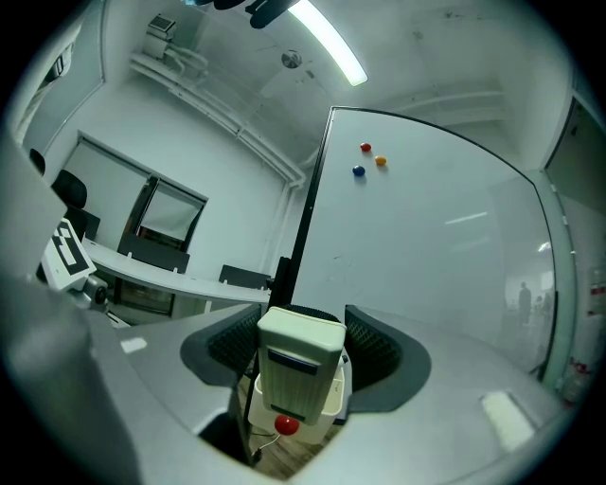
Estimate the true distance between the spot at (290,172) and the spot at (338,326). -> Approximately 253.5 cm
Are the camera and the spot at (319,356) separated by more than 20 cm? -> Nope
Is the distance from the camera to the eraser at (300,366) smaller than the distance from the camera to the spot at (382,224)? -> Yep
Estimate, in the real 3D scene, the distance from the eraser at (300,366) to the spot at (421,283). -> Approximately 26.9 cm
